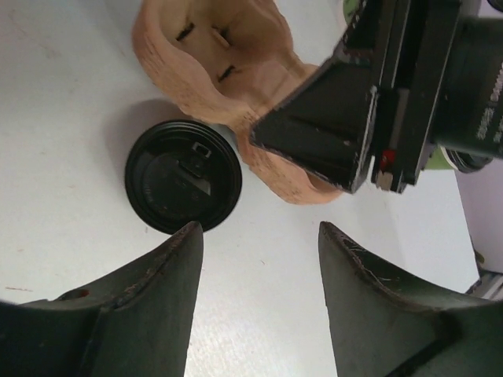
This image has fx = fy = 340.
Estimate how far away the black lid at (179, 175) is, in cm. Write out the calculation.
True size ~ 9.2 cm
Opposite edges: (125, 181), (240, 170)
Size in pixels = sqrt((240 - 125)**2 + (181 - 170)**2) = 116 px
Depth = focal length * true size / size in pixels = 340 * 9.2 / 116 = 27.0 cm
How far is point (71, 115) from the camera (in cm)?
25.6
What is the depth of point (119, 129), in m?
0.274
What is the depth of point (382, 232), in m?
0.438
